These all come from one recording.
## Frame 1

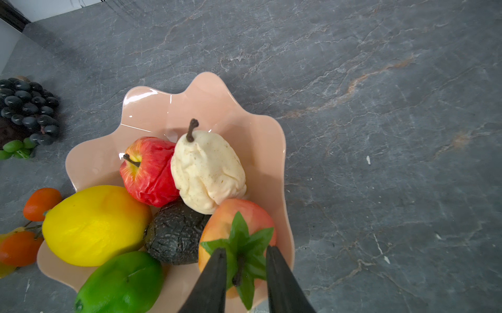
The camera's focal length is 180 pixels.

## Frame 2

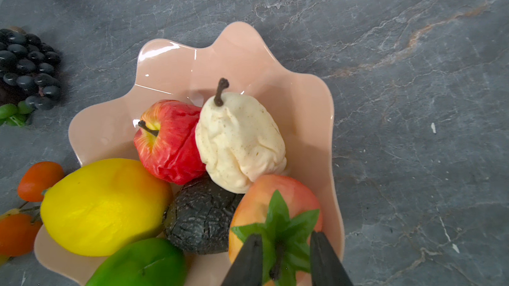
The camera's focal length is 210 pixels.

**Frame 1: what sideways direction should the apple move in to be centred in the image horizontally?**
Right

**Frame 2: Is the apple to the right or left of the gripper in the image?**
Left

